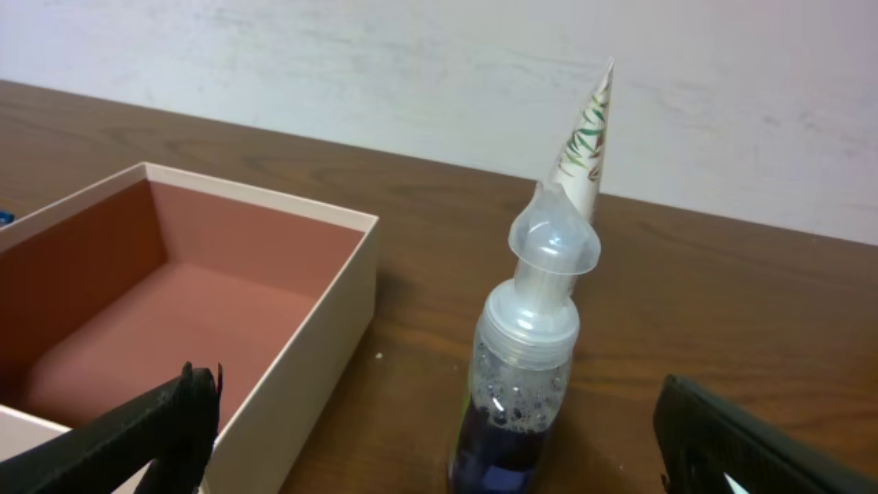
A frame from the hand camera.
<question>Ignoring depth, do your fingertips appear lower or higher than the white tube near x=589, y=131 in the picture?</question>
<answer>Lower</answer>
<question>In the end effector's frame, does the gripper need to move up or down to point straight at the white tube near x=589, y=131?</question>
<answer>Up</answer>
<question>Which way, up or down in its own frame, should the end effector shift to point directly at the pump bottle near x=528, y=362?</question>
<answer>Down</answer>
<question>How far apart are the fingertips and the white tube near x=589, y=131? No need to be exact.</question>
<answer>23 cm</answer>
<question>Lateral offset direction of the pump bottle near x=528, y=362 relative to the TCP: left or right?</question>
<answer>Right</answer>
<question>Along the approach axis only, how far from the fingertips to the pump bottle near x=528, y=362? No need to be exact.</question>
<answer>7 cm</answer>
